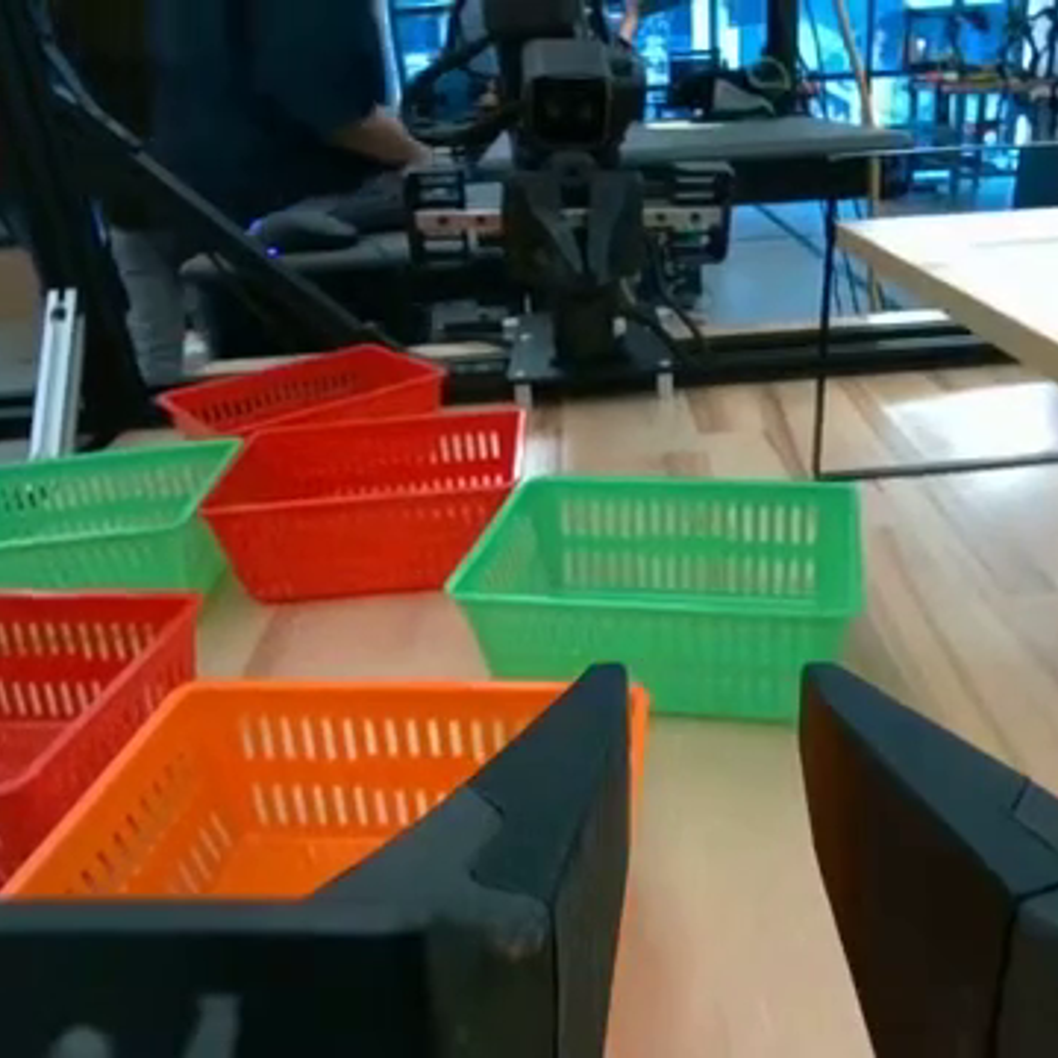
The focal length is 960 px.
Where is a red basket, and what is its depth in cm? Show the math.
Location: (354, 504)
Opposite edges: (210, 520), (506, 496)
Size in the image = sqrt((506 - 210)**2 + (520 - 496)**2) = 297 px
Physical size ~ 14.1 cm
Depth = focal length * physical size / size in the image = 960 * 14.1 / 297 = 45.6 cm
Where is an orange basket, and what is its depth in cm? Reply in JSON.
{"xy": [274, 777], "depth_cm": 30.1}
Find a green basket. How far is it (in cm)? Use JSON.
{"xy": [686, 577], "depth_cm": 43.4}
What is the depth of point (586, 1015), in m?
0.069
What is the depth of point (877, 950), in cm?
8.3
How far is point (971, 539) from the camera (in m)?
0.481
